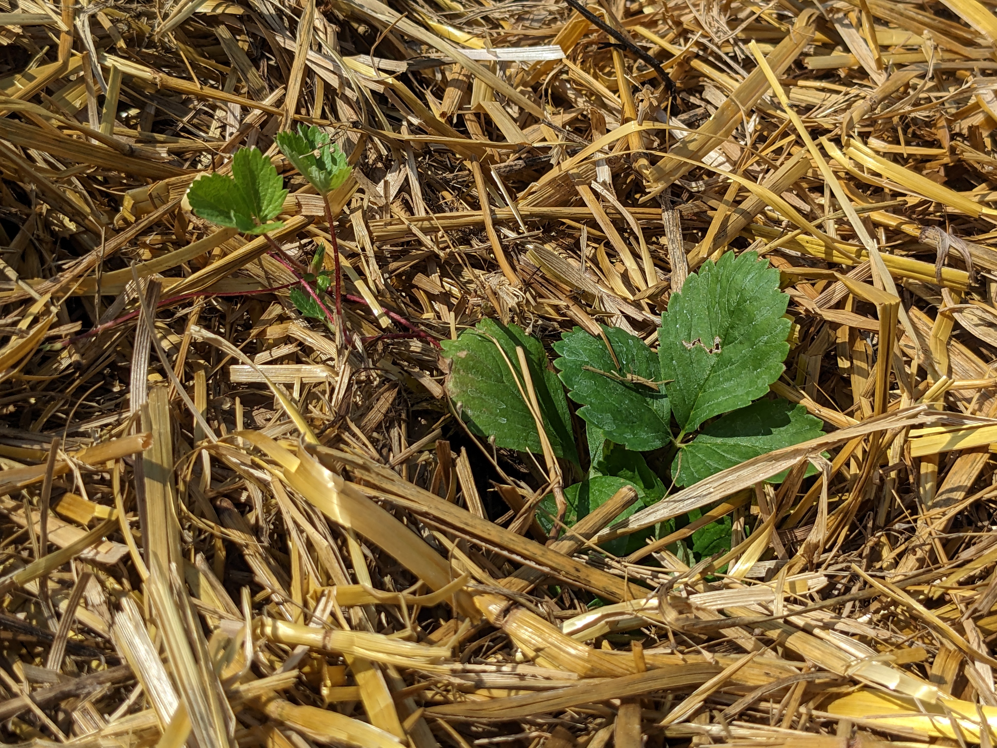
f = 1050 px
### Is the green leaflet at (x=722, y=338)'s width under 2.2 inches? (Y/N)
Y

### What is the true length of the green leaflet at (x=722, y=338), not its size in pixels? Round it. Reply in plain English.
2 inches end to end.

